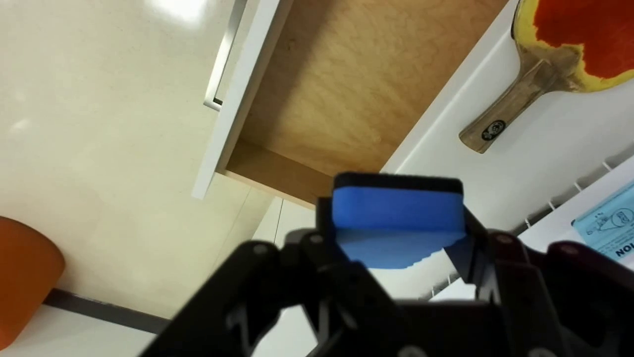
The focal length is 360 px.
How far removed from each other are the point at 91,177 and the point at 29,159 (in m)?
0.248

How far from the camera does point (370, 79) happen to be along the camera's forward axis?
544 millimetres

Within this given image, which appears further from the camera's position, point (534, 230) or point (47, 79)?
point (47, 79)

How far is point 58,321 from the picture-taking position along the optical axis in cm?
206.6

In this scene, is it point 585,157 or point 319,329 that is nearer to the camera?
point 319,329

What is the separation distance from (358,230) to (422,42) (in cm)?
44.8

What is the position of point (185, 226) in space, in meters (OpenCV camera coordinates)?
(-0.653, 0.227, 1.772)

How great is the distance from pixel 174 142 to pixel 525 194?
4.407 ft

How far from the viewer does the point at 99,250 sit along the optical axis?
1.914m

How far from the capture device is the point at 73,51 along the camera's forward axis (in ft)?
4.097

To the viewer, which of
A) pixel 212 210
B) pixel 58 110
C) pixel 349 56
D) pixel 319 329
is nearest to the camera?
pixel 319 329

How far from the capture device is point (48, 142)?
149.5 cm

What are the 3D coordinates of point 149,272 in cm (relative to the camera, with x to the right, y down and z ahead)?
(-93.8, 51.5, 201.0)

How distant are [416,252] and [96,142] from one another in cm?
164.3

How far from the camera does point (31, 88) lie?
1.341 m

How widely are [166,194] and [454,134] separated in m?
1.514

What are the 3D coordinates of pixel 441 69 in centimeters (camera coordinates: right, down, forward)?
(17.7, -16.1, 52.9)

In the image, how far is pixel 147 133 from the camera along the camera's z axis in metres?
1.460

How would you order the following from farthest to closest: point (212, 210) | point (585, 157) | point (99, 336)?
point (99, 336) > point (212, 210) > point (585, 157)

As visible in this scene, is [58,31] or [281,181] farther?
[58,31]

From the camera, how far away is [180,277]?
2.031 metres

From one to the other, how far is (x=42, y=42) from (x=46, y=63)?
0.079 metres

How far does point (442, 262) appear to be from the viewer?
1.801ft
